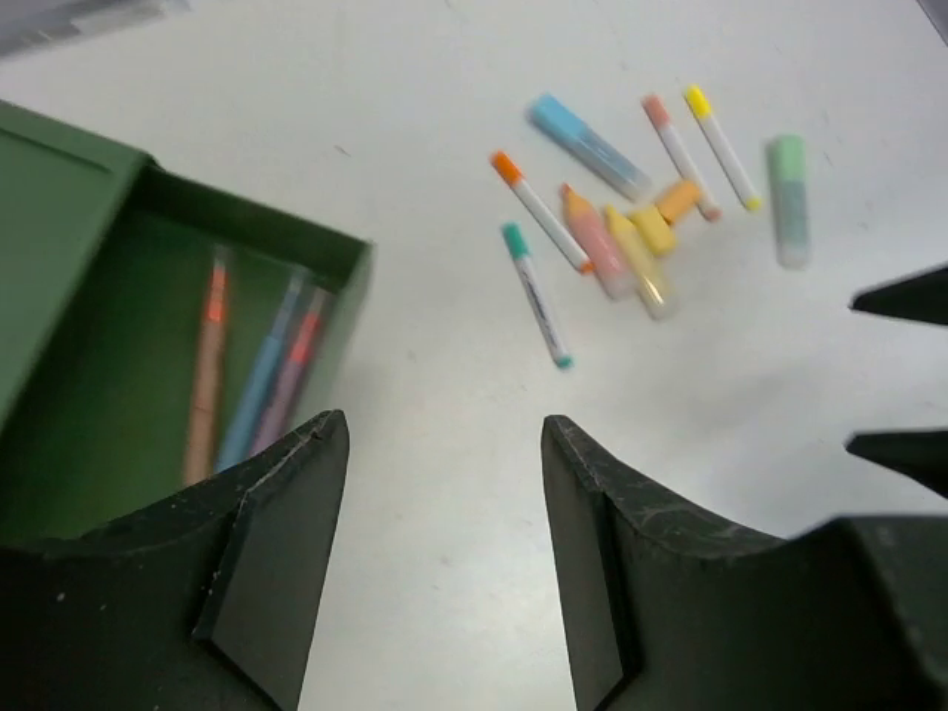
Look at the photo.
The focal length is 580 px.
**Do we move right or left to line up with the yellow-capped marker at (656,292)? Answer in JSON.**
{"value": "right"}

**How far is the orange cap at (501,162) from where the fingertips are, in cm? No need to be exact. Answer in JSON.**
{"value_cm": 37}

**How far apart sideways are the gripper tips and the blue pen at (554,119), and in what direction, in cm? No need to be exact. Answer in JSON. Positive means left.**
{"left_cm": -8}

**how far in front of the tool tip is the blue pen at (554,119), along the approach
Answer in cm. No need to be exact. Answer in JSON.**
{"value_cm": 38}

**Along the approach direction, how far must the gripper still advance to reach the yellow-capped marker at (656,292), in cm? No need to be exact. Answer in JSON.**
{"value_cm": 25}

